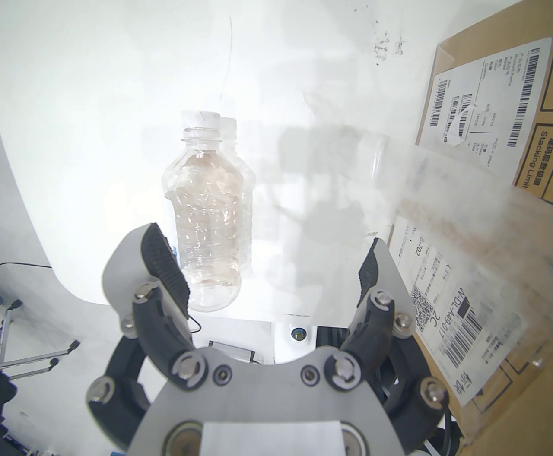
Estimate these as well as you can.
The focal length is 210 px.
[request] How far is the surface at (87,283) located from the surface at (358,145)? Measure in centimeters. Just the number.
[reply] 39.7
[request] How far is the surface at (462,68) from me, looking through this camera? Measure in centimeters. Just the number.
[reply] 12.4
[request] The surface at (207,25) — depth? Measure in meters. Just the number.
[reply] 0.158
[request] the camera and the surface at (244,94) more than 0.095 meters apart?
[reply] yep
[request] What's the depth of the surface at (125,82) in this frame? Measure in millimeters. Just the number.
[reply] 179
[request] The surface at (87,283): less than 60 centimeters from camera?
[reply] yep
